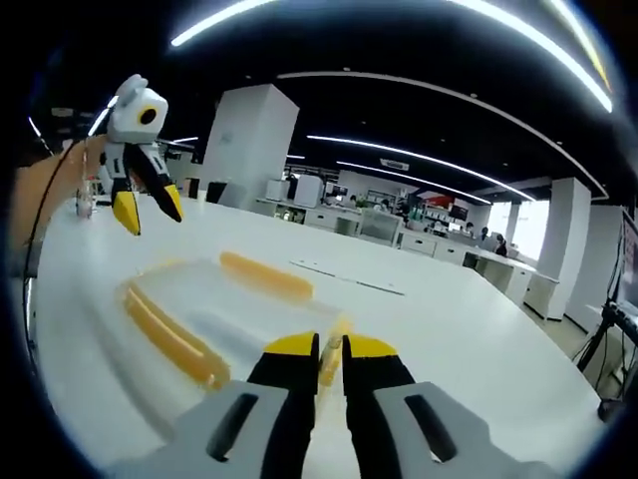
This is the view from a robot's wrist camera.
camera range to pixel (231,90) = 2620 mm.
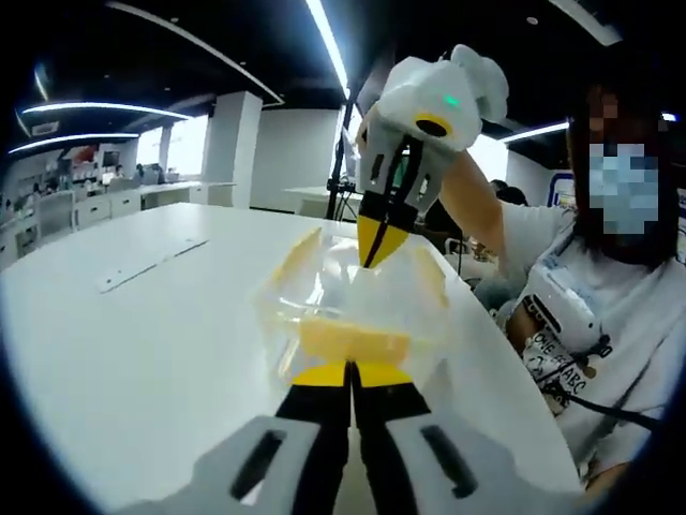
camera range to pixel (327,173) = 4504 mm.
